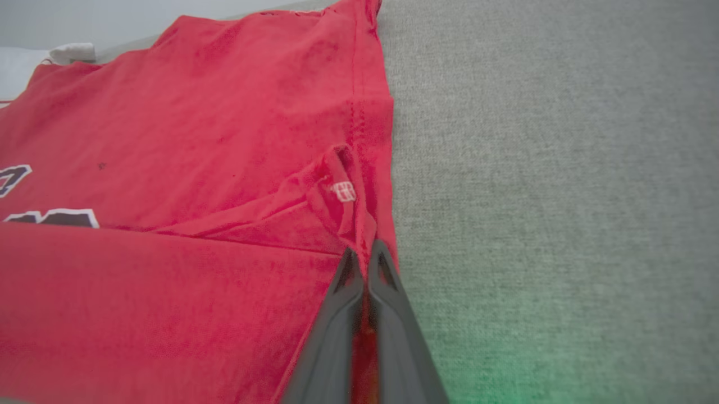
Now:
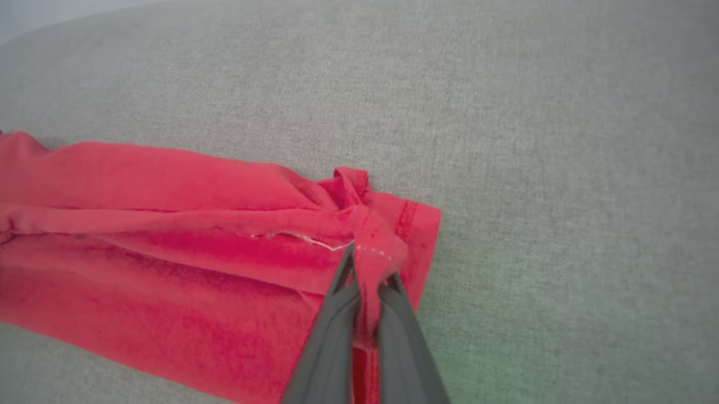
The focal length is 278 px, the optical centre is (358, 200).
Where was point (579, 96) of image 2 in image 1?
[559, 100]
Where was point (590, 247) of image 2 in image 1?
[637, 321]
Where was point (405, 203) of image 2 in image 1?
hidden
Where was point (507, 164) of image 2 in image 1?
[488, 208]
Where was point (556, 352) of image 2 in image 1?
out of view
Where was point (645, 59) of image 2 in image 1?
[622, 44]
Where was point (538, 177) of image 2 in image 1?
[535, 220]
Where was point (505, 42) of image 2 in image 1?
[451, 49]
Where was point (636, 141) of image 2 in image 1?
[648, 146]
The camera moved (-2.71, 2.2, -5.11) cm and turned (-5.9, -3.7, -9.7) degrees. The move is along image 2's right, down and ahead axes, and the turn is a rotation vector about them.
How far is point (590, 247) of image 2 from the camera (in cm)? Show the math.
Match in image 1: (637, 321)
Lens distortion: too large to triangulate
Depth by eye ≈ 13.5 cm
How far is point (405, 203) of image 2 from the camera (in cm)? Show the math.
Match in image 1: hidden, so can't triangulate
Depth by eye ≈ 14.8 cm
